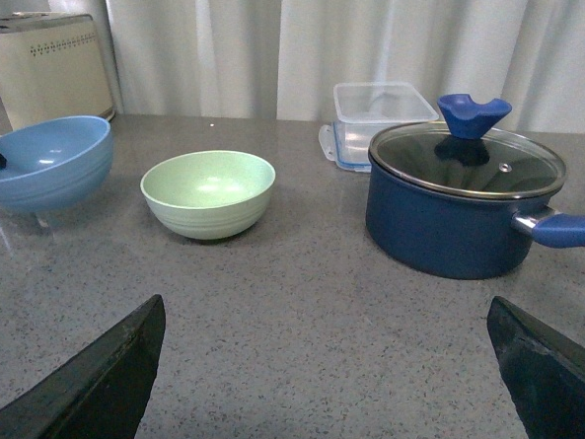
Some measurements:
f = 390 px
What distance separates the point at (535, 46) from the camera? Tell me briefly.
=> 63.9 cm.
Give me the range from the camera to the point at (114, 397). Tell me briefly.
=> About 7.5 cm from the camera.
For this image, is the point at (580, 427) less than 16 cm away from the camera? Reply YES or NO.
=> YES
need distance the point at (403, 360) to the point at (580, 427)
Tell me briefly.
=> Close to 20.4 cm.
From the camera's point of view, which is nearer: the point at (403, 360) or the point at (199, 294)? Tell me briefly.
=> The point at (403, 360), I think.
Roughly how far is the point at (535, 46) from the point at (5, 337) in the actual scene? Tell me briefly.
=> Straight line: 79.4 cm.
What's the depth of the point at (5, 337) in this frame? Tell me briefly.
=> I'd estimate 28.1 cm.
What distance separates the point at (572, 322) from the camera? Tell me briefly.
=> 30.1 cm.
